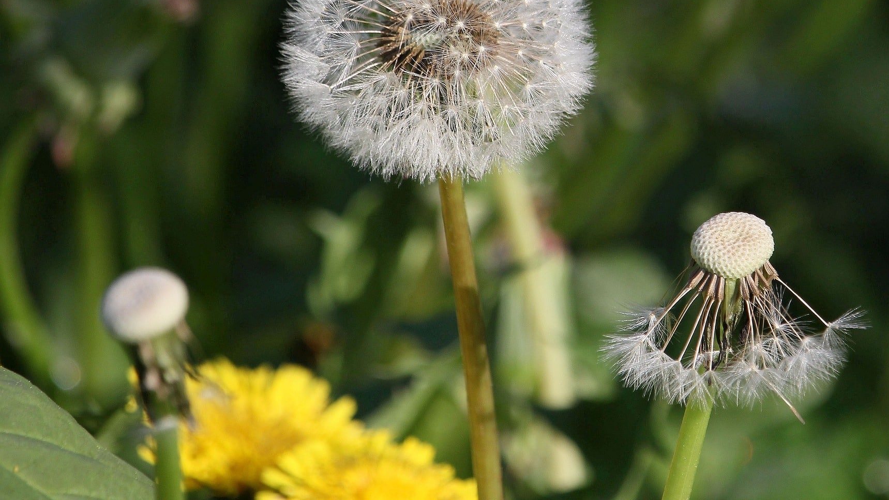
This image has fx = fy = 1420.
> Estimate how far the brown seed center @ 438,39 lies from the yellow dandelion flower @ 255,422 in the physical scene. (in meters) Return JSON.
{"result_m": 0.077}
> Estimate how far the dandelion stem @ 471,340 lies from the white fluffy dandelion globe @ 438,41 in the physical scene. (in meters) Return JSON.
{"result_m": 0.042}
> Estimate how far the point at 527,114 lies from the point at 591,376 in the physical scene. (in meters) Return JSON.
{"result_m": 0.148}
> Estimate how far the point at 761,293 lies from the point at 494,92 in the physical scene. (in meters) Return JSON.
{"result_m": 0.048}
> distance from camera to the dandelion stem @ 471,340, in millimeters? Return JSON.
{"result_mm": 189}
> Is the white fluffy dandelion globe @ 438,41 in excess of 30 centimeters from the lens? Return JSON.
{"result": false}
